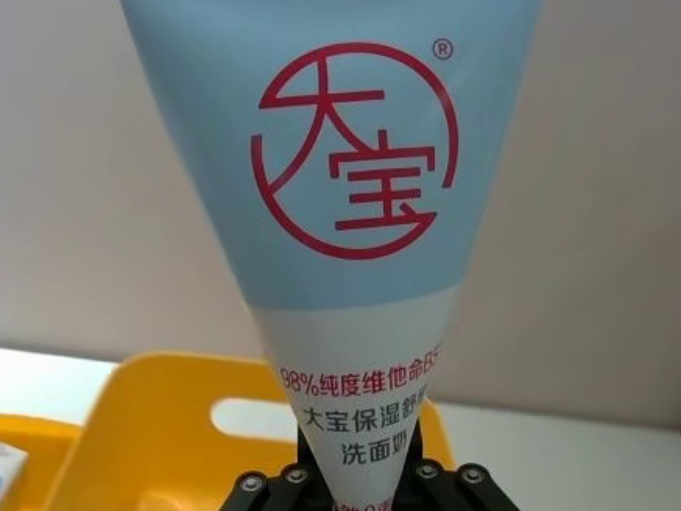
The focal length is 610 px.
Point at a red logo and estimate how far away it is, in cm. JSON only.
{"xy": [371, 158], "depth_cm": 10.8}
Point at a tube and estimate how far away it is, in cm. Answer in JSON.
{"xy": [337, 106], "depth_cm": 10.4}
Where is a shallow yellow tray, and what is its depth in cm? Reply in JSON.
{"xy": [150, 472], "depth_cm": 42.2}
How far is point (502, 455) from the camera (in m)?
0.509
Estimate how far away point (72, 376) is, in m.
0.508
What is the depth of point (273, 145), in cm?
10.7
